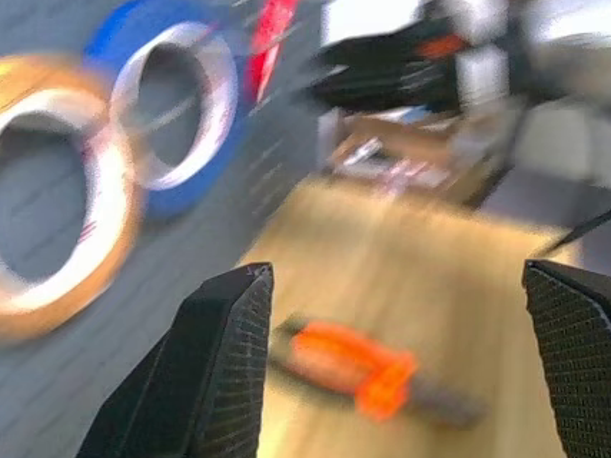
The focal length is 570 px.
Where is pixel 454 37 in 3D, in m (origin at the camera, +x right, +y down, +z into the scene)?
(0.081, -0.104, 0.299)

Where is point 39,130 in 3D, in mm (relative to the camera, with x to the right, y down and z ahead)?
(-106, -39, 234)

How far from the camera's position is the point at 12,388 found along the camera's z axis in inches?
10.11

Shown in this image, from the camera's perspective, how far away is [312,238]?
1.685ft

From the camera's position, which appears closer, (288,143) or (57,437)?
(57,437)

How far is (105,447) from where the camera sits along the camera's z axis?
6.5cm

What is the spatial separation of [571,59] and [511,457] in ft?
0.805

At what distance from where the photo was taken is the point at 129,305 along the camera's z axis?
0.330 m

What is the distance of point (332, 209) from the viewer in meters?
0.550

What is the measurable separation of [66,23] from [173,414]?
0.213 metres

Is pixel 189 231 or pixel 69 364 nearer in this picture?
pixel 69 364

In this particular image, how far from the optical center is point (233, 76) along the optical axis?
34.4 centimetres

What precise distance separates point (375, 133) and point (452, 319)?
580mm

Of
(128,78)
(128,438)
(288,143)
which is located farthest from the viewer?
(288,143)

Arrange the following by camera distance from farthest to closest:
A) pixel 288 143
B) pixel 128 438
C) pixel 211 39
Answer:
pixel 288 143, pixel 211 39, pixel 128 438

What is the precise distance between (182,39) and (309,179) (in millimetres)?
304

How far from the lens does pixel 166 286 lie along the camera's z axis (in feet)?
1.209

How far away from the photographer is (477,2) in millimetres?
289

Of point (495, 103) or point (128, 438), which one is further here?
point (495, 103)

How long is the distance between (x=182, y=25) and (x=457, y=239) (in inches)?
12.97

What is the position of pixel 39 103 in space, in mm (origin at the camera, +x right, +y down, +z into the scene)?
(-97, -46, 213)

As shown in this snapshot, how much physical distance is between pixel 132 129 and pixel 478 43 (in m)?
0.187

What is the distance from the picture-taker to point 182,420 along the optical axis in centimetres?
6.5
